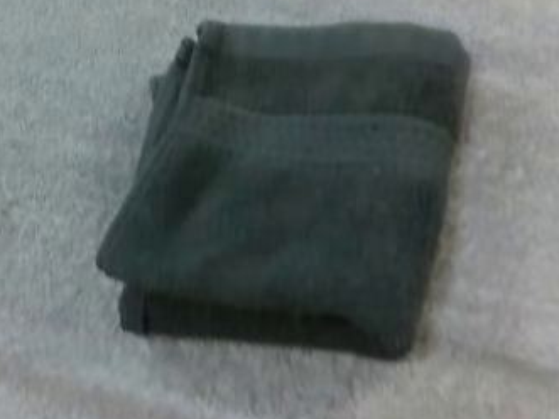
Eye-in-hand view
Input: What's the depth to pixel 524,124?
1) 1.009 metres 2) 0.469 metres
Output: 2) 0.469 metres
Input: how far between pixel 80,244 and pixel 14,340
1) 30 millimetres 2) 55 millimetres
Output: 2) 55 millimetres
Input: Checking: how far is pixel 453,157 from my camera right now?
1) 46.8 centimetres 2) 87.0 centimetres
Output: 1) 46.8 centimetres
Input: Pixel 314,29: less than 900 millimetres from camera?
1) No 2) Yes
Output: 2) Yes
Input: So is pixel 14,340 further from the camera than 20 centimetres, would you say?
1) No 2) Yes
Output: 2) Yes
